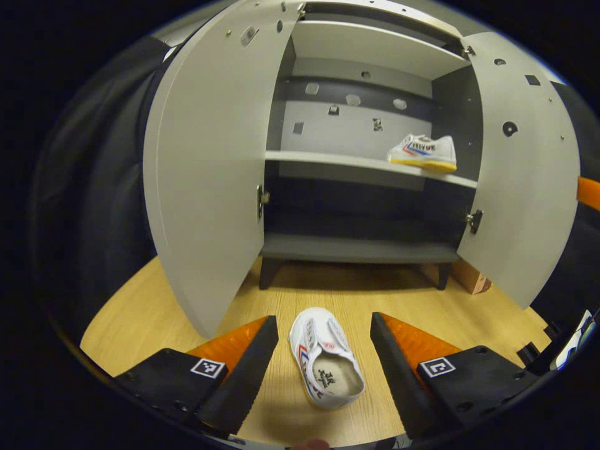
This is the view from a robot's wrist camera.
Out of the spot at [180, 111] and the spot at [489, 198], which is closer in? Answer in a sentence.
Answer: That would be the spot at [180, 111].
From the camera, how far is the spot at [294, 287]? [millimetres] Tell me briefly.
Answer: 433 mm from the camera.
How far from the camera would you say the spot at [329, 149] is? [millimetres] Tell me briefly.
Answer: Close to 600 mm.
